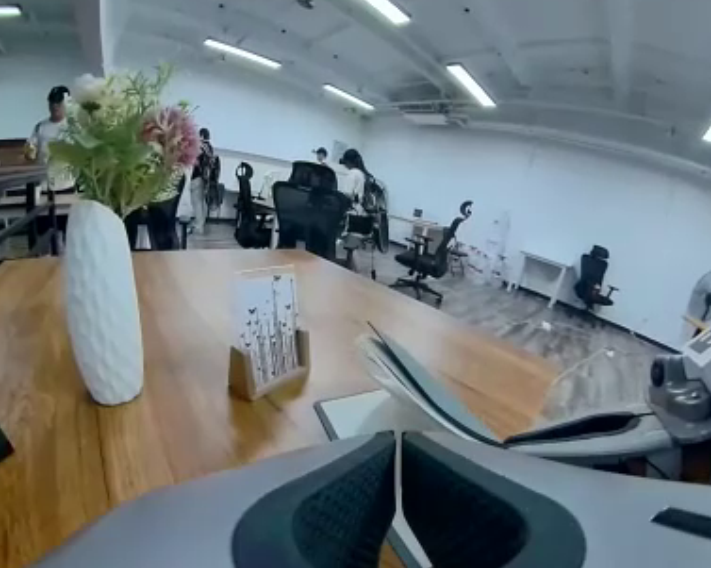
| front-most of the surface at (251, 527), the surface at (374, 501) | the surface at (251, 527) |
| Distance (the surface at (374, 501), the surface at (412, 474)) | 1.6 centimetres |
| the surface at (413, 55) to the surface at (615, 391) straight line | 505.8 centimetres |
| the surface at (412, 474) observed depth | 8.8 centimetres |
| the surface at (372, 325) camera range | 57.1 centimetres |
| camera-nearest of the surface at (481, 517) and the surface at (413, 55) | the surface at (481, 517) |
